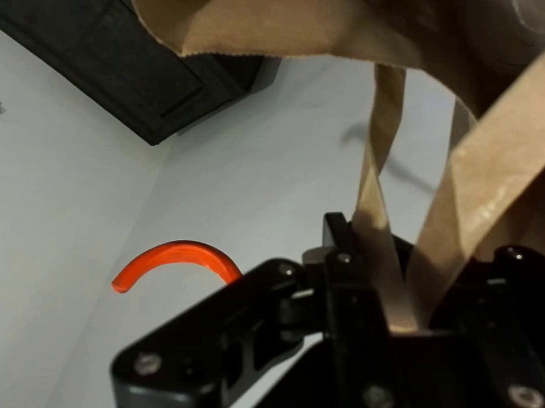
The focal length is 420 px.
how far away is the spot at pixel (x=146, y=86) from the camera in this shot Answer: 128.9cm
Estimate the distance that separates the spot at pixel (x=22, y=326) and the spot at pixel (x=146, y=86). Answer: 78.5cm
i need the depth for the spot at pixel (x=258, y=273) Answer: 11.8cm
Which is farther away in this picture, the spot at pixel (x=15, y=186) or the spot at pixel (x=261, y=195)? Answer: the spot at pixel (x=15, y=186)
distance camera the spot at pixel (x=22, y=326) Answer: 118.9cm
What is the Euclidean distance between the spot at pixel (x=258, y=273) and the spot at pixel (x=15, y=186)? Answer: 140.8cm
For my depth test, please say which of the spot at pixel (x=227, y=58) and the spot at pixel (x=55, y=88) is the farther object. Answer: the spot at pixel (x=55, y=88)
